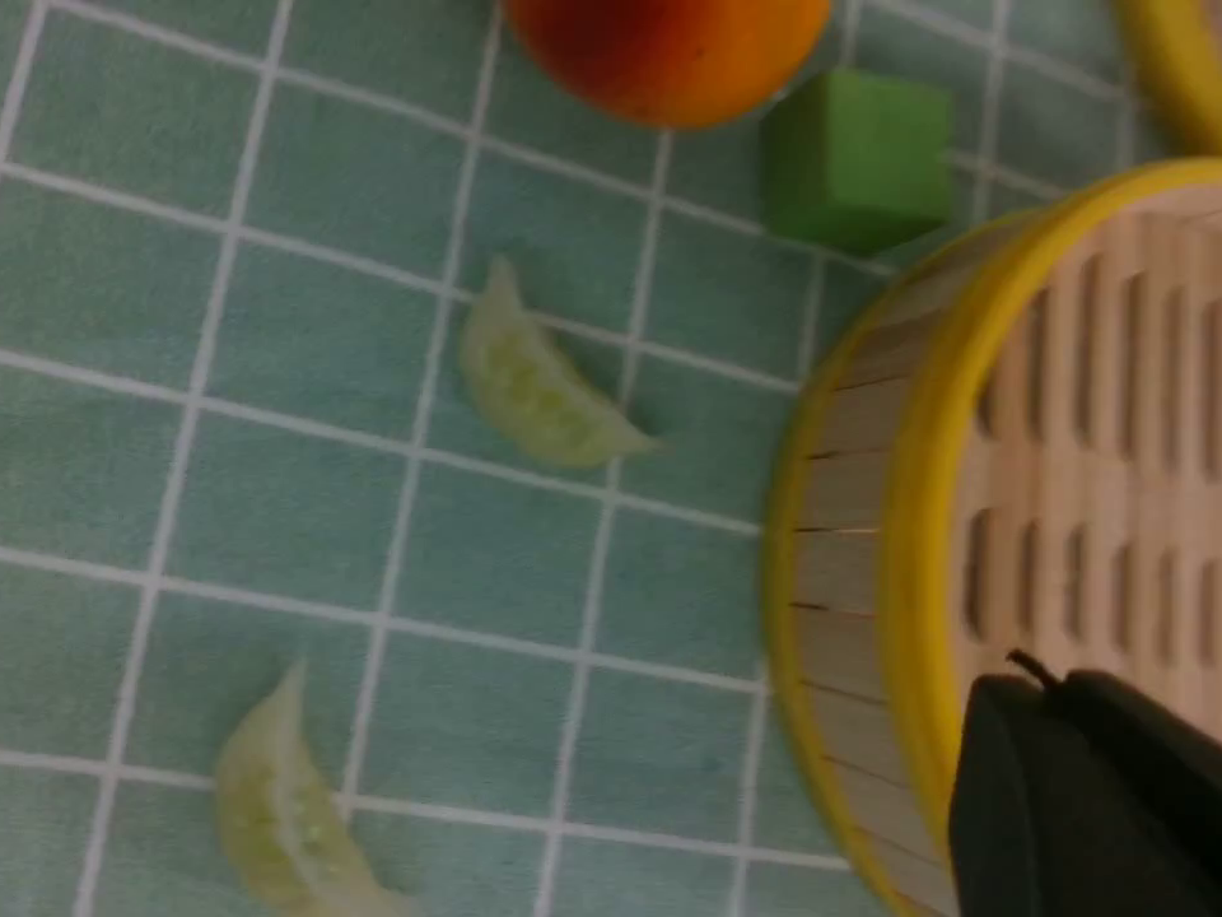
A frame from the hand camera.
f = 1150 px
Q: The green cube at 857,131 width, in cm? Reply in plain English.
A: The green cube at 857,131 is roughly 4.7 centimeters across.
